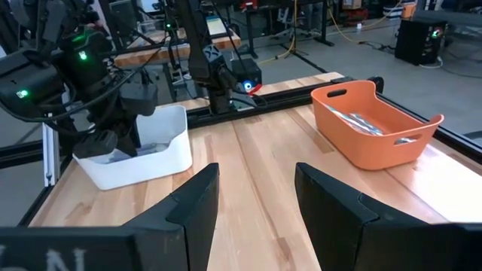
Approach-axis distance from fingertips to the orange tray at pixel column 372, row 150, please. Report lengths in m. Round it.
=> 0.24 metres.
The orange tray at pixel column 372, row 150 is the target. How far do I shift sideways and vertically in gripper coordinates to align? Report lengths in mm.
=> Right by 193 millimetres / down by 100 millimetres.
